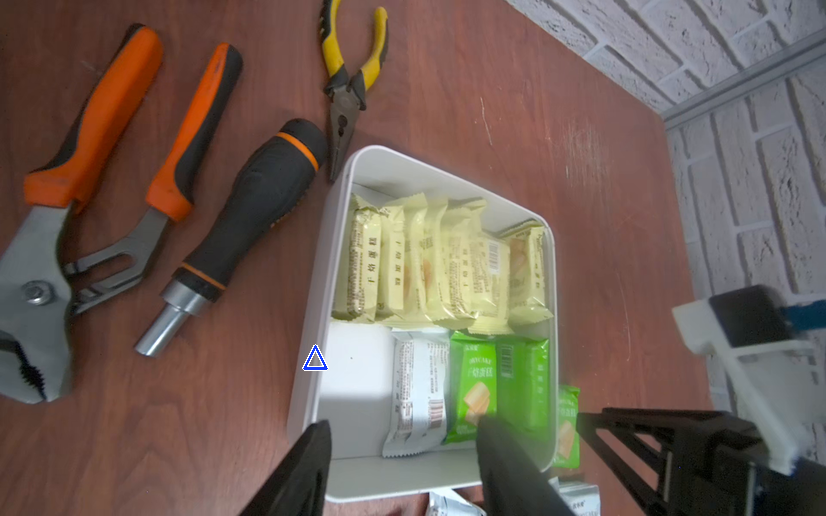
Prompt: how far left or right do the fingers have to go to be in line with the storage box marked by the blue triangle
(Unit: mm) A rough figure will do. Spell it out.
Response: forty-eight millimetres to the left

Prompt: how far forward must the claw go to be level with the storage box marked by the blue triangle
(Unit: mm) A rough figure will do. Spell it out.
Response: fifty millimetres

